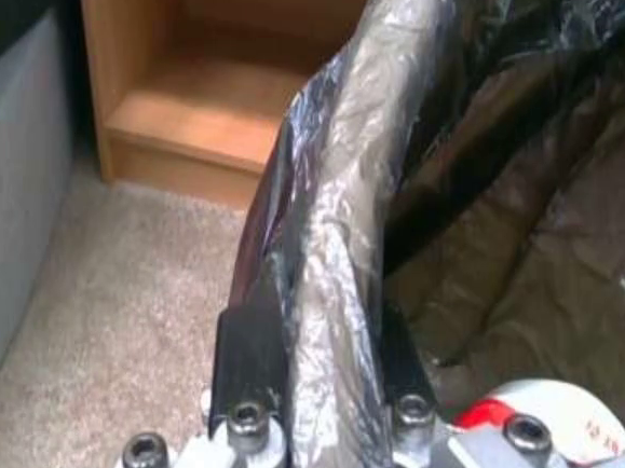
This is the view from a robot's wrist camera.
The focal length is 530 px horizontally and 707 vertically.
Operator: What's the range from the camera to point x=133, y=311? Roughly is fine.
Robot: The distance between the lens and point x=133, y=311 is 57 cm.
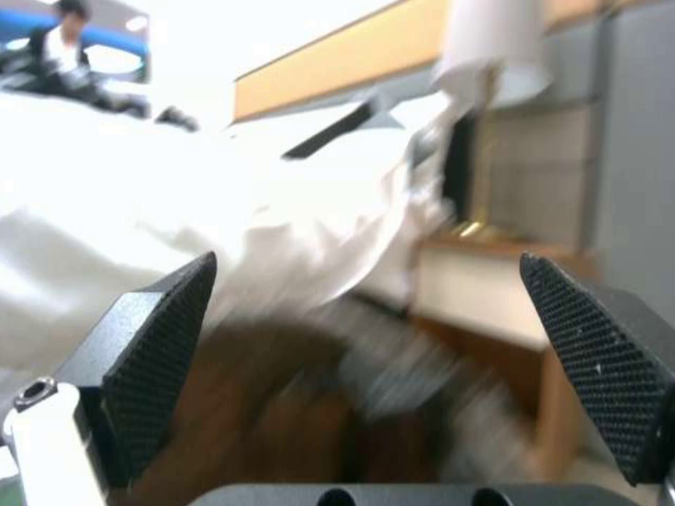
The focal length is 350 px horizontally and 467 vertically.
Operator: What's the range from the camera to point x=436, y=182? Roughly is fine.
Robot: The distance between the lens and point x=436, y=182 is 106 cm.
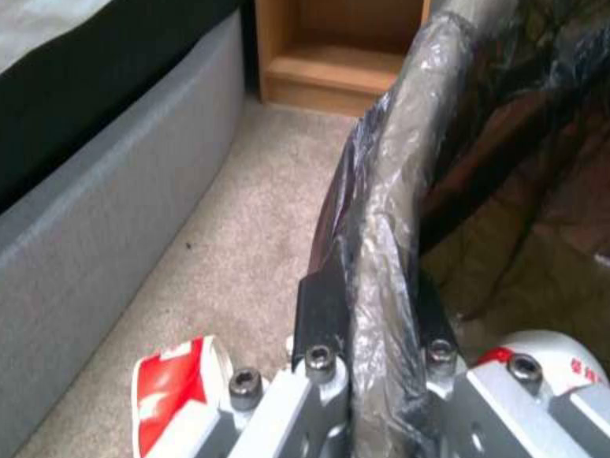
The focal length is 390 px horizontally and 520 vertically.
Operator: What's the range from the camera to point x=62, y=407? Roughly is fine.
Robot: The distance between the lens and point x=62, y=407 is 45 cm.
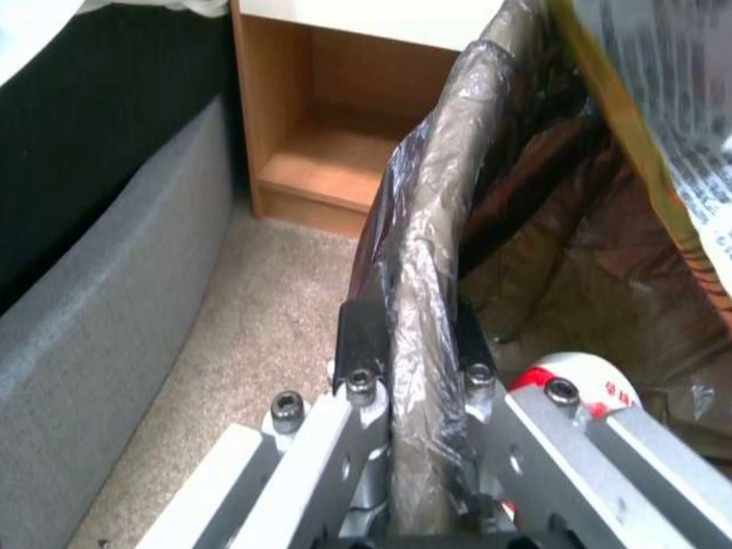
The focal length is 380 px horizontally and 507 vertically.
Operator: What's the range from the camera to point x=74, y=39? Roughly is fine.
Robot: The distance between the lens and point x=74, y=39 is 34 cm.
